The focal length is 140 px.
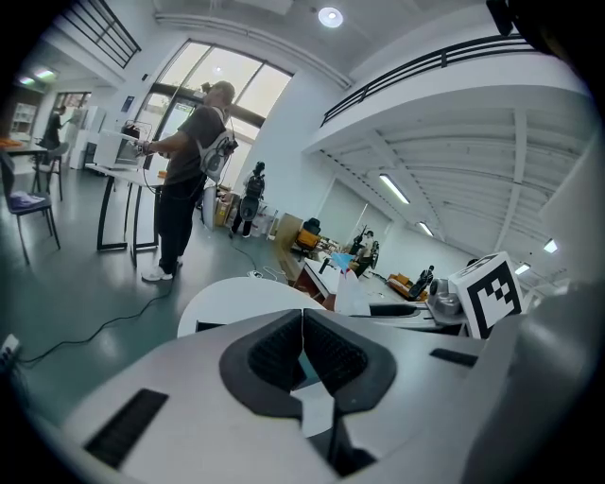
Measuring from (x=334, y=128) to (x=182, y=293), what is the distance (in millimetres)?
3223

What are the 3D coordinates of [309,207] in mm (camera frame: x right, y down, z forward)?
(242, -929, 4154)

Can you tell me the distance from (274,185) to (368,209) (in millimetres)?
3501

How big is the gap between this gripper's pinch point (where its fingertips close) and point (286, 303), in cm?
45.9

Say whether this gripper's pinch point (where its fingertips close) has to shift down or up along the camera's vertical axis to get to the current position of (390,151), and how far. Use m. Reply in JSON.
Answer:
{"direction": "up", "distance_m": 1.612}

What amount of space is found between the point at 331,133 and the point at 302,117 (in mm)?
1793

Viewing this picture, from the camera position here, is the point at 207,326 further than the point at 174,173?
No

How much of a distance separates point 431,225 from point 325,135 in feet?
14.962

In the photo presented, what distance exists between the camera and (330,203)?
441.9 centimetres

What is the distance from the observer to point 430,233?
3942 mm

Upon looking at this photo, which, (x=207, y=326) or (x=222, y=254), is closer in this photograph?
(x=207, y=326)

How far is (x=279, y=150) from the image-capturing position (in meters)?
3.353

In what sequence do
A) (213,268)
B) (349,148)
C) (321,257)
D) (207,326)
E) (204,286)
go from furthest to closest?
(321,257) → (349,148) → (213,268) → (204,286) → (207,326)

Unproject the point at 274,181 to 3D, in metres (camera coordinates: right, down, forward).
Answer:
(-0.698, -1.518, 3.563)

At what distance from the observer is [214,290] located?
15.49 inches

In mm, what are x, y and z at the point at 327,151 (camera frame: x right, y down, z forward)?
(720, -2405, 3558)

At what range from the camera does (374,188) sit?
434.5 cm

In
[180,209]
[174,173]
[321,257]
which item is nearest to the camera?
[174,173]

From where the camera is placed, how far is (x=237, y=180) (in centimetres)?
329.6

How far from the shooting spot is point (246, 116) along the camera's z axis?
2958 mm

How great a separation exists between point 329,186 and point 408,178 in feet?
7.237

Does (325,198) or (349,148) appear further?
(325,198)

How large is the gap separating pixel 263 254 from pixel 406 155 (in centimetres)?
315.2

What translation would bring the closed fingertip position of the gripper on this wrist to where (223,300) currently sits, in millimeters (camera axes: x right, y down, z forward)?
(-242, 132, 273)

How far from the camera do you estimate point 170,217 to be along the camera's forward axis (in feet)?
2.665

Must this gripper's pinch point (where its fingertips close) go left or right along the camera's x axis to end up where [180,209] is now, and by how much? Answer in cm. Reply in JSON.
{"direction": "left", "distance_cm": 89.3}

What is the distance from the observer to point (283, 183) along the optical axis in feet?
12.008
